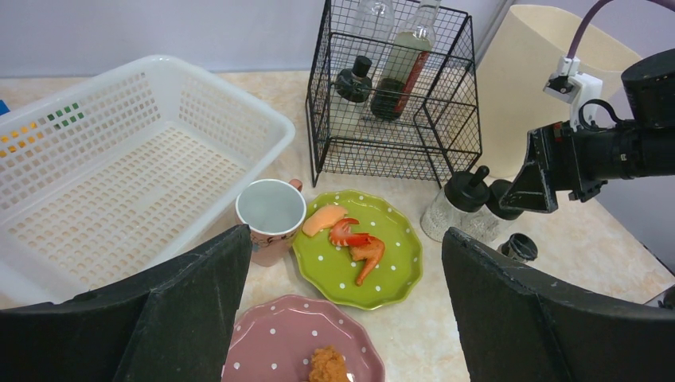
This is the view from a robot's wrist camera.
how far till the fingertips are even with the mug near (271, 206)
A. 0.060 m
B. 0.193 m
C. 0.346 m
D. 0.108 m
B.
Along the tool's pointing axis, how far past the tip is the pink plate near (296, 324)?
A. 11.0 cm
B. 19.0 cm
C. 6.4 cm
C.
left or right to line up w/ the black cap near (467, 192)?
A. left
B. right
B.
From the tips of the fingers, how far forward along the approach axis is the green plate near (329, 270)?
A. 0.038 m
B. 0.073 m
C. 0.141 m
C.
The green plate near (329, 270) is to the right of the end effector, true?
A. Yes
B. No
B.
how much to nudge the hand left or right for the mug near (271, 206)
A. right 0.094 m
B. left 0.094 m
B.
